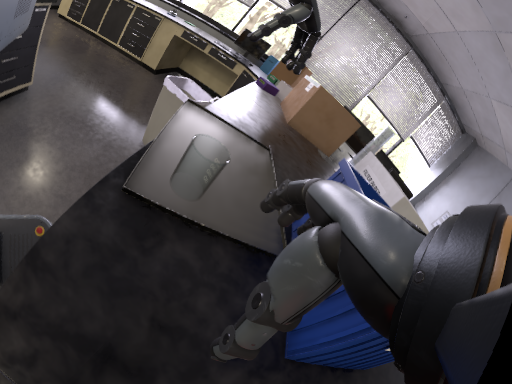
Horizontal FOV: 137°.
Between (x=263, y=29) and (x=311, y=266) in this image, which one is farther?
(x=263, y=29)

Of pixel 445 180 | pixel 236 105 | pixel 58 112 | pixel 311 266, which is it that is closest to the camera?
pixel 311 266

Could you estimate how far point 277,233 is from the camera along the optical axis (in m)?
0.535

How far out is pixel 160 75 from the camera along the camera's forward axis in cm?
277.2

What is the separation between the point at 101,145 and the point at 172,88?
0.717 meters

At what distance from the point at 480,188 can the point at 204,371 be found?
5236 millimetres

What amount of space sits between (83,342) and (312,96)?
1520 mm

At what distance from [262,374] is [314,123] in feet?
4.776

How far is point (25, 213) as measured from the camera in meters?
0.688

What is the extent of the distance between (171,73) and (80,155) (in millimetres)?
2597

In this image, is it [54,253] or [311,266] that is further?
[54,253]

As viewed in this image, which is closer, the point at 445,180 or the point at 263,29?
the point at 263,29

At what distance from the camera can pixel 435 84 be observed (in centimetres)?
298.1

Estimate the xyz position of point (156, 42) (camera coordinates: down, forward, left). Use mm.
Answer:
(-2135, 2315, 1421)

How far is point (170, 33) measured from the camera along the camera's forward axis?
223.7 cm

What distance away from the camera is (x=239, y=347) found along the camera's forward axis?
9.6 cm

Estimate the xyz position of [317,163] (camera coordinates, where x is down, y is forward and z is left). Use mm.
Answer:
(-170, 1241, -368)

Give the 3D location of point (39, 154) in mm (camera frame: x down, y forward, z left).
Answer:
(-255, 910, 1471)

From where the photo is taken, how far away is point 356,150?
2.252m

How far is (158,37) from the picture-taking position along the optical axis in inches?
89.43

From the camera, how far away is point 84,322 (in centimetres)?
16.6

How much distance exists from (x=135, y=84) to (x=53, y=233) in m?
2.733

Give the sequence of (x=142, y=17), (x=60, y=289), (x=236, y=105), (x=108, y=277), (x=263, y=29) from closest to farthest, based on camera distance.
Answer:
(x=60, y=289) < (x=108, y=277) < (x=263, y=29) < (x=236, y=105) < (x=142, y=17)
